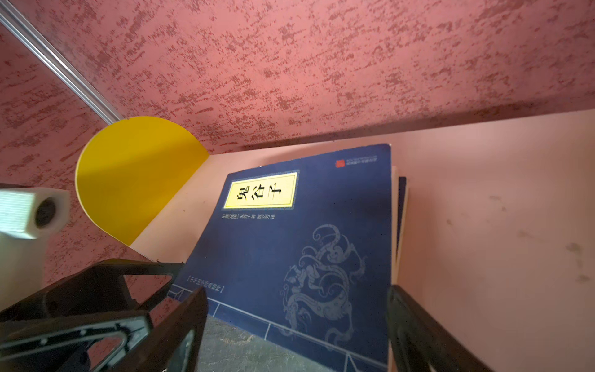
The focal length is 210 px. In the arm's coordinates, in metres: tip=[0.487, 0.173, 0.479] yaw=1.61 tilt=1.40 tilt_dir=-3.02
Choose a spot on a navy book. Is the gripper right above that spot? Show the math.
Navy book: at (290, 261)
Where the gripper would land: (321, 330)
Gap right in the picture: about -0.016 m
Gap up in the picture: about 0.040 m
Picture right, in the arm's axes = (cos(yaw), sin(yaw)) = (cos(1.61), sin(1.61)) = (-0.039, 0.999)
Picture up, in the arm's axes = (-sin(yaw), cos(yaw)) = (-0.999, -0.039)
Move = gap right * picture right + gap up * picture up = -0.016 * (-0.039, 0.999) + 0.040 * (-0.999, -0.039) = (-0.039, -0.018) m
New position = tip + move = (0.487, 0.173) + (-0.039, -0.018) = (0.448, 0.155) m
Length of the move = sqrt((-0.039)^2 + (-0.018)^2) = 0.043 m
Lined up (within 0.02 m)? 0.043 >= 0.02, so no
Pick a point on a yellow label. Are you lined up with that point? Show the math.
Yellow label: at (269, 191)
Where the gripper would land: (321, 330)
Gap right in the picture: about -0.034 m
Gap up in the picture: about 0.106 m
Picture right, in the arm's axes = (cos(yaw), sin(yaw)) = (cos(1.61), sin(1.61)) = (-0.039, 0.999)
Picture up, in the arm's axes = (-sin(yaw), cos(yaw)) = (-0.999, -0.039)
Move = gap right * picture right + gap up * picture up = -0.034 * (-0.039, 0.999) + 0.106 * (-0.999, -0.039) = (-0.105, -0.038) m
New position = tip + move = (0.487, 0.173) + (-0.105, -0.038) = (0.382, 0.135) m
Length of the move = sqrt((-0.105)^2 + (-0.038)^2) = 0.112 m
Lined up (within 0.02 m)? 0.112 >= 0.02, so no
